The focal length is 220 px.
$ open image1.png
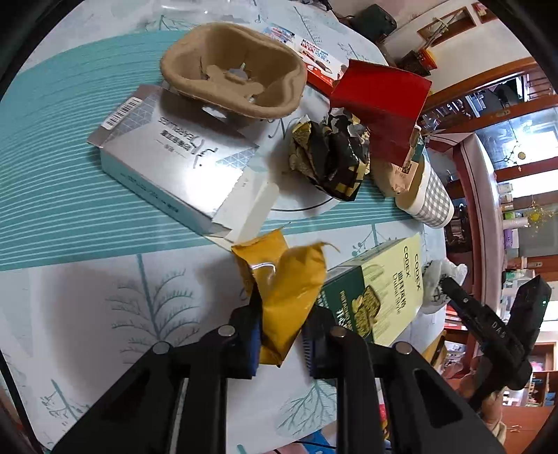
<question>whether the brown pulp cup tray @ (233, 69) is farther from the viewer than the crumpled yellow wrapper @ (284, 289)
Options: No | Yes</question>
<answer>Yes</answer>
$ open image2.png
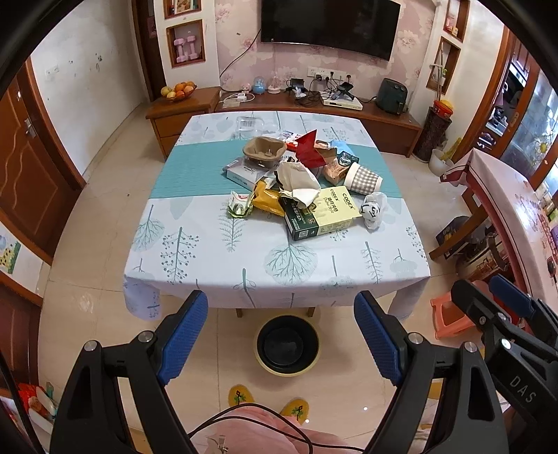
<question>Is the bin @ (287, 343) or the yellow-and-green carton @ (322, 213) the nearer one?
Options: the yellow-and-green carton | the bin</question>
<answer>the yellow-and-green carton</answer>
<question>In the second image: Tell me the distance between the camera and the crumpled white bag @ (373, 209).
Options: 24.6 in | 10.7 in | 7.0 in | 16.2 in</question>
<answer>16.2 in</answer>
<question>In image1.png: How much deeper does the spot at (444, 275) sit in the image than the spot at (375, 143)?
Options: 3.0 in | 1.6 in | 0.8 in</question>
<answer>1.6 in</answer>
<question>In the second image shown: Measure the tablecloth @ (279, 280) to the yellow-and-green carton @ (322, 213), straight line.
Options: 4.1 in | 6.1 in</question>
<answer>6.1 in</answer>
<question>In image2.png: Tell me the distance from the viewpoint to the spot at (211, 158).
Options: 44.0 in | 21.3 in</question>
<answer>21.3 in</answer>
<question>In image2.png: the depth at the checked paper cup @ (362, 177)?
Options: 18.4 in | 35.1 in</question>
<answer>18.4 in</answer>
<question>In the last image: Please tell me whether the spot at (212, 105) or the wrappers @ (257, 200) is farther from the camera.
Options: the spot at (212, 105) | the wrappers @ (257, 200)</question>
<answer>the spot at (212, 105)</answer>
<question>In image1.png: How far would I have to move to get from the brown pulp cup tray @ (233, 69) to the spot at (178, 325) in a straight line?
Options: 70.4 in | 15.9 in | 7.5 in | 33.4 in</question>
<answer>7.5 in</answer>
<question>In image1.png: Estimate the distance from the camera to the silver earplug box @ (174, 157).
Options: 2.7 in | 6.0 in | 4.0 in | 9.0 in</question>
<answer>4.0 in</answer>
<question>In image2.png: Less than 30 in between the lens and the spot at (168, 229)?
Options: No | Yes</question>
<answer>Yes</answer>
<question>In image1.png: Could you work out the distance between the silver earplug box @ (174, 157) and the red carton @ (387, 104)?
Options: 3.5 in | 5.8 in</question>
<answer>5.8 in</answer>
